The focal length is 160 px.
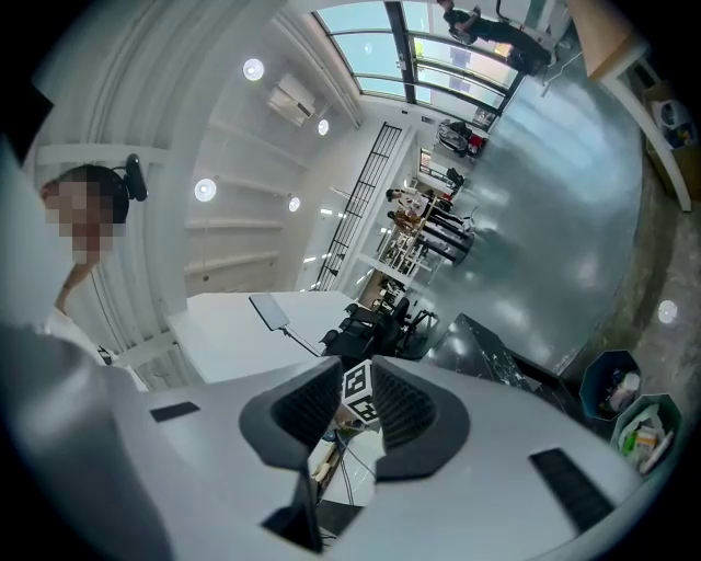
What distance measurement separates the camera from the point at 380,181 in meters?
5.683

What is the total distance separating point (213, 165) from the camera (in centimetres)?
336.9

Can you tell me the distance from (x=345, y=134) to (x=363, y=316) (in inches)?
288.44

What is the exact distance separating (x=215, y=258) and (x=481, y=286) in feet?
24.186

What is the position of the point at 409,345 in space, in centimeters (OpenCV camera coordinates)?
(83.9, 103.0, 227.1)

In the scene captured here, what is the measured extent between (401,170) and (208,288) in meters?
8.679

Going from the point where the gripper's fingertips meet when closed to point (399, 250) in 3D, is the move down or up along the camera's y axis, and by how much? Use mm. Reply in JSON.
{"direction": "up", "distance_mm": 1074}

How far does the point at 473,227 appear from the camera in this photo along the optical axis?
2.335 meters

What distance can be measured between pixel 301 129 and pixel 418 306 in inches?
277.68

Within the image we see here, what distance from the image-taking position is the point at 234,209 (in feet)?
16.145

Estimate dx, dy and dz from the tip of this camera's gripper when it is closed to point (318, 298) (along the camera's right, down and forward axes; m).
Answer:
(-0.851, 0.507, 3.958)

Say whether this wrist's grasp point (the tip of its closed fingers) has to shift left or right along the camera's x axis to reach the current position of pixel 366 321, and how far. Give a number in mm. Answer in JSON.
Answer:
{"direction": "right", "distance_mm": 208}

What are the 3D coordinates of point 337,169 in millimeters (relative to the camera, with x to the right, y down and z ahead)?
(-613, -4516, 6251)

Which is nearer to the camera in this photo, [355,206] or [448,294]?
[448,294]

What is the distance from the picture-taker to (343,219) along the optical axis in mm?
6753

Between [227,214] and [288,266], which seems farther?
[288,266]

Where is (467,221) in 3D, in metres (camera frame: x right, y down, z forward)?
(1.992, -0.945, 2.460)

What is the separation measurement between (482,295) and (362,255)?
5463mm

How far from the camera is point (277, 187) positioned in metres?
5.907

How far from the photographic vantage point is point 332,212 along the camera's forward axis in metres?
6.952

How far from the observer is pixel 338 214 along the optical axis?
6.949m

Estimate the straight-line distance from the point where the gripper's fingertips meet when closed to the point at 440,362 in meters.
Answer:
0.397

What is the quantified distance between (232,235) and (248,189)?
5.914 ft

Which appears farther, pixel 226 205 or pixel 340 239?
pixel 340 239

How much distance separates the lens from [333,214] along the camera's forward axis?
6.986 metres

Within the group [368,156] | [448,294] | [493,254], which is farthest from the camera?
[368,156]

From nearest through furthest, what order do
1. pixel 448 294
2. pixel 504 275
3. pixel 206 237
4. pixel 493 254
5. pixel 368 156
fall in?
pixel 504 275, pixel 493 254, pixel 448 294, pixel 206 237, pixel 368 156
